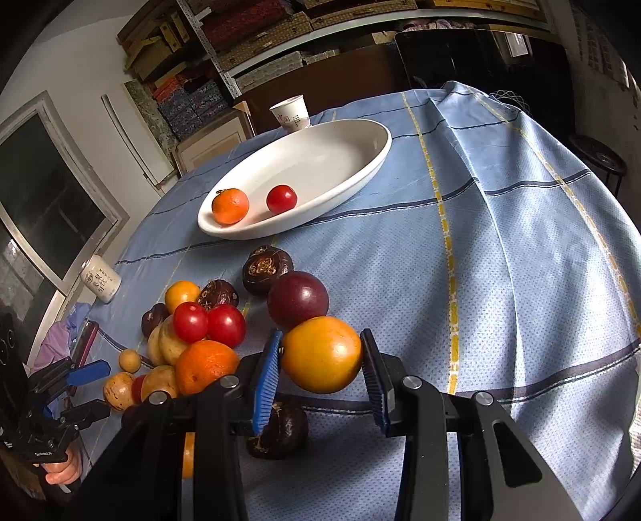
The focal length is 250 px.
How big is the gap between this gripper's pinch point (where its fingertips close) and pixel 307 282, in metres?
0.038

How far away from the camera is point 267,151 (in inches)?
14.31

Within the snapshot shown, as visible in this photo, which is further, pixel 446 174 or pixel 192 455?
pixel 446 174

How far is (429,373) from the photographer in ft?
0.340

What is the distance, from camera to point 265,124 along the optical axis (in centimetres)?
118.1

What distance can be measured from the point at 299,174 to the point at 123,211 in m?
1.426

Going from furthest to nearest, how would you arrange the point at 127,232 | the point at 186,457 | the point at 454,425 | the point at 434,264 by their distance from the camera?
the point at 127,232
the point at 434,264
the point at 186,457
the point at 454,425

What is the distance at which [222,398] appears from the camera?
0.222 ft

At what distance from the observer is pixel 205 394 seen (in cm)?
6.8

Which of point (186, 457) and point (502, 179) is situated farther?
point (502, 179)

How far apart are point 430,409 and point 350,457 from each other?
6.1 centimetres

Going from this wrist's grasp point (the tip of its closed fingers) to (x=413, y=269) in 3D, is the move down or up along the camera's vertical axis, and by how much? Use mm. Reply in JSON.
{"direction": "up", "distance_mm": 39}

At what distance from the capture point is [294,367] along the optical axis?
0.343 feet

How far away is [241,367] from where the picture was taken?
0.089m

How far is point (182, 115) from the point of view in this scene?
4.030 feet

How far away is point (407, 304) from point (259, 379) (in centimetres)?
10.2

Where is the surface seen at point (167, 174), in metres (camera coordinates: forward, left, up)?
(1.357, 1.071, 0.684)

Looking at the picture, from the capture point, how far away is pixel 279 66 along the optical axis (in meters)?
0.957

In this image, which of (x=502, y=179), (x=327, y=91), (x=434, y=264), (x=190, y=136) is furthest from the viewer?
(x=190, y=136)

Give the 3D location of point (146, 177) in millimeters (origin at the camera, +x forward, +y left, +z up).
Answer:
(1214, 1142, 624)

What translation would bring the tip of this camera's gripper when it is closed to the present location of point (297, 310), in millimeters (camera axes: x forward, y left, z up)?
(14, 16, 15)

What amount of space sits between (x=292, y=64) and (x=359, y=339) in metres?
1.414

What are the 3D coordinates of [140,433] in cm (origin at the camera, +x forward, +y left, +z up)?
(4.8, 5.6, -5.0)

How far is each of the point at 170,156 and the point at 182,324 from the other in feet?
5.834

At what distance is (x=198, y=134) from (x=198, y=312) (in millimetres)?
1593

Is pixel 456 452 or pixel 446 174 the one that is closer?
pixel 456 452

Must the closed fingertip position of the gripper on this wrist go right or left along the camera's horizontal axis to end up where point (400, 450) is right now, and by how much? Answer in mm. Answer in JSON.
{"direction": "right", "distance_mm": 35}
